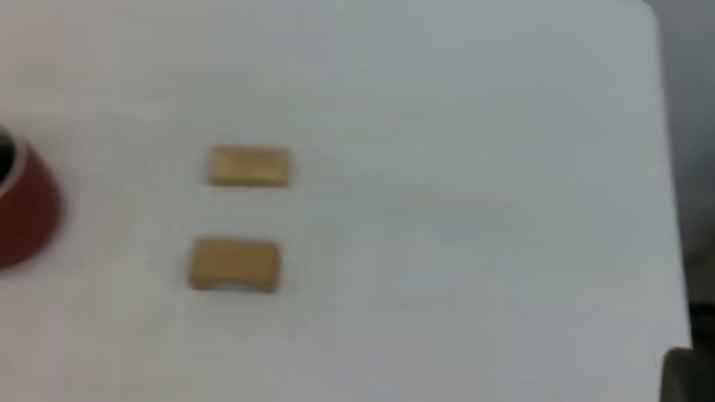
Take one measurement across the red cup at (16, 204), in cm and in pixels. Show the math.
Real size ≈ 9.4 cm
Endpoints: (16, 137), (16, 264)
Size in pixels = 264 - 137 = 127 px
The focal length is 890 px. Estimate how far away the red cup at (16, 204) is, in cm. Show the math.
Distance from the camera = focal length × real size / size in pixels = 890 × 9.4 / 127 = 65.9 cm
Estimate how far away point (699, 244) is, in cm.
121.3
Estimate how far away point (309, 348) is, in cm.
63.1
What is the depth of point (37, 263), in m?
0.644
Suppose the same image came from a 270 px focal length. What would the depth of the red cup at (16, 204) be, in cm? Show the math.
Distance from the camera = focal length × real size / size in pixels = 270 × 9.4 / 127 = 20.0 cm
